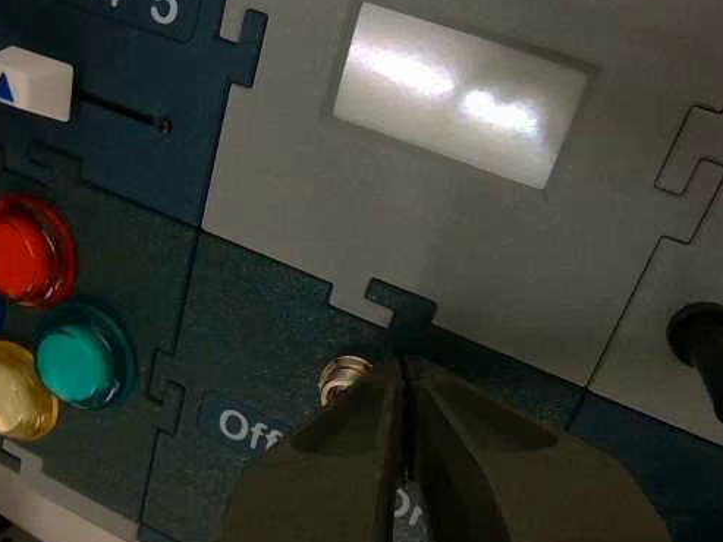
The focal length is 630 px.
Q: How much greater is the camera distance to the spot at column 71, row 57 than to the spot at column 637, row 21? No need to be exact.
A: 4 centimeters
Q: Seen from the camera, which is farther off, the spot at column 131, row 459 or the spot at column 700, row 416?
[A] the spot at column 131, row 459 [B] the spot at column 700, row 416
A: [A]
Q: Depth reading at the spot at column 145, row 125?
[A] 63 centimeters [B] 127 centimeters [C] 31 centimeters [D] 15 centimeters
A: [D]
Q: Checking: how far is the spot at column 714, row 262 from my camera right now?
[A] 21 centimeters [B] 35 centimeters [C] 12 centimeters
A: [C]
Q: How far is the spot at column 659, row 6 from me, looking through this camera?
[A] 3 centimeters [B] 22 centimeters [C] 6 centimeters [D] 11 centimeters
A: [D]
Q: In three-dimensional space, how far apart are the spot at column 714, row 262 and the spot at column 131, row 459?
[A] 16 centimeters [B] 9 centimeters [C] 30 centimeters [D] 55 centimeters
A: [A]
